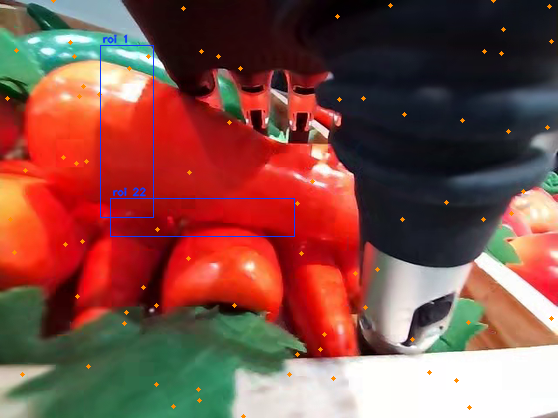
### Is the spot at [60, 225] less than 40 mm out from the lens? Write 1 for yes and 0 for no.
0

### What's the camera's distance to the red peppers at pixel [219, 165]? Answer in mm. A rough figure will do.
It's 77 mm away.

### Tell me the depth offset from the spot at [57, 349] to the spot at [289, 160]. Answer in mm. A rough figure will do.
Roughly 25 mm farther from the camera.

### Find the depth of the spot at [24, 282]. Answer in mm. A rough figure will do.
66 mm or so.

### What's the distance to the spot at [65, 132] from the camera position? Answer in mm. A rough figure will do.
69 mm or so.

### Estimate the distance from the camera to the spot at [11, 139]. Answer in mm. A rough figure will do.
Depth: 83 mm.

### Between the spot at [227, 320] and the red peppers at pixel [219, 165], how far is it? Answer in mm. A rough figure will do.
That's roughly 43 mm.

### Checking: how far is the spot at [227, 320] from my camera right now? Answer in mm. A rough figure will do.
Close to 69 mm.

